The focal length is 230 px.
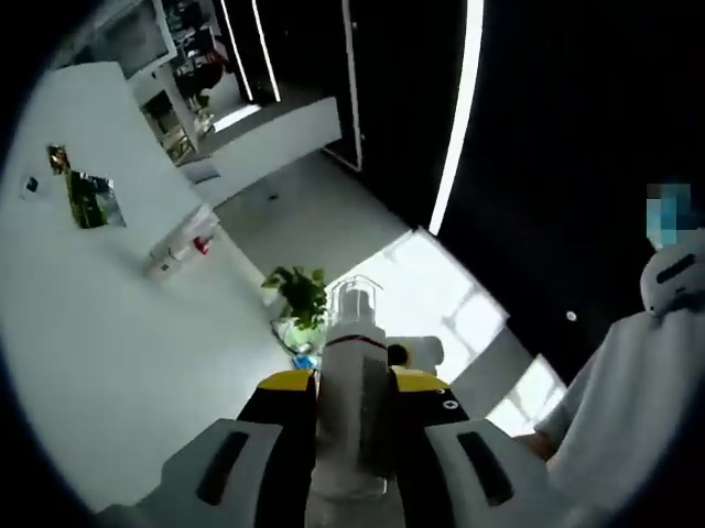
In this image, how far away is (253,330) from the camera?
0.76 meters

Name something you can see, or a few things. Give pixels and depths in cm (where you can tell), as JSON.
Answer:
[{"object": "green packet", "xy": [93, 200]}, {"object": "white bottle", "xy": [350, 350], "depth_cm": 10.0}, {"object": "white table", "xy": [110, 352]}, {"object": "small green plant", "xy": [297, 293], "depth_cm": 113.8}]

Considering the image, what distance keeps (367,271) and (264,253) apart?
1341mm

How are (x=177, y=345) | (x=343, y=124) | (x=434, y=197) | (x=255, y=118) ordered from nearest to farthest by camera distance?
(x=177, y=345)
(x=255, y=118)
(x=434, y=197)
(x=343, y=124)

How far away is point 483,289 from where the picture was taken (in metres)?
2.66

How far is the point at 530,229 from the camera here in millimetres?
1961

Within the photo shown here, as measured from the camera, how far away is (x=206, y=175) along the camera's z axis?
1510mm

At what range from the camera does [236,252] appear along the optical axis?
126.3cm

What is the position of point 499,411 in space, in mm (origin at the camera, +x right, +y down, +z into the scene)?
(1637, 1703, 1904)

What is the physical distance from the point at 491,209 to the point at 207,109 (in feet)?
19.64

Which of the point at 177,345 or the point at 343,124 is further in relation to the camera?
the point at 343,124

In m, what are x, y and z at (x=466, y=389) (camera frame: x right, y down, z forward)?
(1.198, 1.382, 2.082)

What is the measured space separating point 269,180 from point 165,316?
365.8 cm

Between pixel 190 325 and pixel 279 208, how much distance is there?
3.08 m

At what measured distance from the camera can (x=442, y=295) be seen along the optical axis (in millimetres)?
2654

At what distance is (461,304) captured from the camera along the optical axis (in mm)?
2586

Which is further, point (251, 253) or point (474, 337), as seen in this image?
point (251, 253)

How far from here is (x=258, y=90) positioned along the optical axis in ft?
14.49
